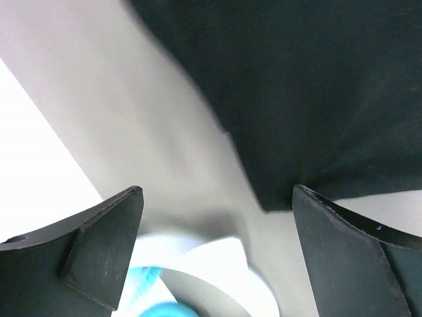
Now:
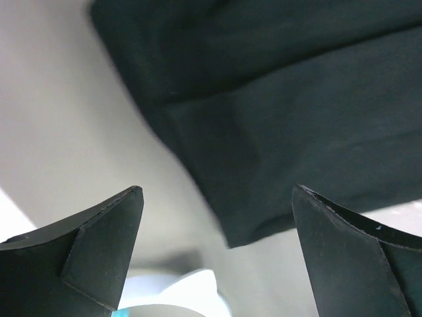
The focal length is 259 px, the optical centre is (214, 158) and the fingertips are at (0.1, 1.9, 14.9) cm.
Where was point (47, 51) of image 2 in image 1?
out of view
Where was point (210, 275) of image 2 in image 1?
[238, 244]
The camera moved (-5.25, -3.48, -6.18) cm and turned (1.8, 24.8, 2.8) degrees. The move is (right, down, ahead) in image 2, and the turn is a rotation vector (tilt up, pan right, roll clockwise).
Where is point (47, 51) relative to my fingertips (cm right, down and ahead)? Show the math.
In image 1: out of view, so can't triangulate
Depth ≈ 16.6 cm
Right of the camera ≈ -10.9 cm
Down from the camera ≈ -7.0 cm
From the fingertips = (right, down, depth) − fingertips = (-10.9, -7.0, 16.6) − (0.1, 1.9, 14.9) = (-11.0, -8.9, 1.7) cm
Between the fingers? no
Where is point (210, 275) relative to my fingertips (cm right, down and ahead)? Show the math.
In image 1: (238, 244)
Lens distortion: small
Without the rotation = (238, 244) rotated by (-1.8, -24.8, -2.8) degrees = (127, 260)
Shift in x = 127 − 210 = -83 px
Pixels from centre = 127 − 214 = -87 px
Depth = (focal length × move right − pixels from centre × move ahead) ÷ shift = (259 × (-5.25) − (-87) × (-6.18)) ÷ (-83) = (-1359.75 − 537.66) ÷ (-83) = -1897.41 ÷ (-83) = 22.9 cm
Right of the camera = (x − centre x) × depth ÷ focal length = (210 − 214) × 22.9 ÷ 259 = -0.4 cm
Down from the camera = (y − centre y) × depth ÷ focal length = (275 − 158) × 22.9 ÷ 259 = 10.3 cm
From the fingertips = (right, down, depth) − fingertips = (-0.4, 10.3, 22.9) − (0.1, 1.9, 14.9) = (-0.5, 8.4, 8.0) cm
Between the fingers? no
